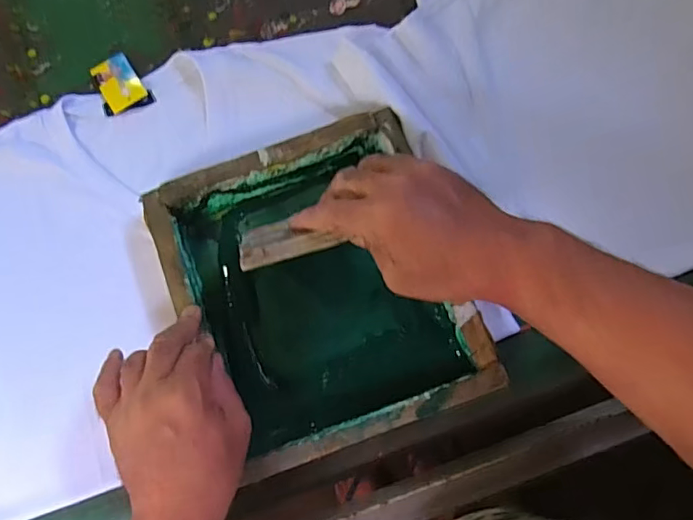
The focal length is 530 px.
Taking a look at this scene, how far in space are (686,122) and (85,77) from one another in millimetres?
600

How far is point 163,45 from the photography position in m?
0.552

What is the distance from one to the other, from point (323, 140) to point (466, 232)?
18.5 centimetres

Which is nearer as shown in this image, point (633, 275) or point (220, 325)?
point (633, 275)

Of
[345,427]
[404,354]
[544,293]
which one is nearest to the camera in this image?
[544,293]

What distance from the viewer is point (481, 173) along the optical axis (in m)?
0.502

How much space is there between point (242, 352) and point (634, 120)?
0.438 m

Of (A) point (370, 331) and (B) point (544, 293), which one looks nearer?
(B) point (544, 293)

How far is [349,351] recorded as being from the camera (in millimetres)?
476

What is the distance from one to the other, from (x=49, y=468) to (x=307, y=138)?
0.373 meters

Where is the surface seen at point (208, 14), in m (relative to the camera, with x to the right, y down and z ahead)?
(-0.147, -0.258, 0.565)

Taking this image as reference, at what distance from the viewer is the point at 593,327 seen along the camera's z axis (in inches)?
13.31

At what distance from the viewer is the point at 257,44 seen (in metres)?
0.532

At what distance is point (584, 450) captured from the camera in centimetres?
45.5

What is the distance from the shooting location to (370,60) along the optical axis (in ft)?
1.698

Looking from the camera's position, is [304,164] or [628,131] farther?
[628,131]

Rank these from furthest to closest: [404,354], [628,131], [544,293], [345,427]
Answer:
[628,131], [404,354], [345,427], [544,293]

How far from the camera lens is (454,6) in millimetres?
551

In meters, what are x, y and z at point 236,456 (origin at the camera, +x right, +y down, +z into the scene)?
(-0.080, 0.142, 0.377)

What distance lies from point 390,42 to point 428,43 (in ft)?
0.130

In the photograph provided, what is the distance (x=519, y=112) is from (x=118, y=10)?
426 millimetres

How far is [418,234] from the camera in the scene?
351 millimetres

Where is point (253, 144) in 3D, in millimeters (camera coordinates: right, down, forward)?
(-92, -114, 528)
